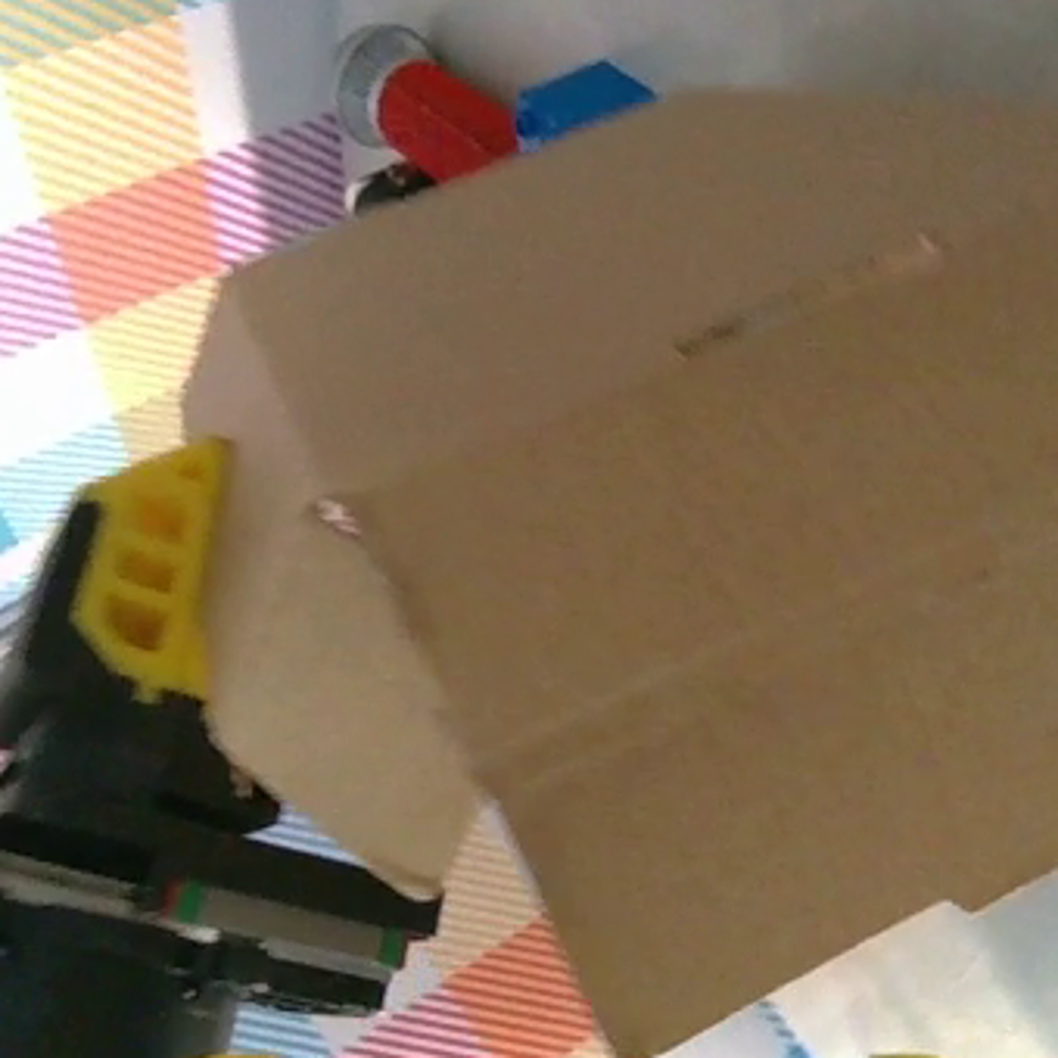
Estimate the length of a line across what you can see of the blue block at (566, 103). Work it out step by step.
True span ~ 4.5 cm
Edges: (517, 123), (633, 78)
Span in pixels = sqrt((633 - 517)**2 + (123 - 78)**2) = 124 px
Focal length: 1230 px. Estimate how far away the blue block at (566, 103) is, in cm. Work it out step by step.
Depth = focal length * true span / span in pixels = 1230 * 4.5 / 124 = 44.6 cm
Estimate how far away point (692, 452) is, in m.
0.160
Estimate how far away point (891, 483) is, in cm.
16.0
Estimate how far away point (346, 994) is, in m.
0.200
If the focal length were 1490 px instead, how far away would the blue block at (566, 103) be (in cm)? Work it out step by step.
Depth = focal length * true span / span in pixels = 1490 * 4.5 / 124 = 54.1 cm
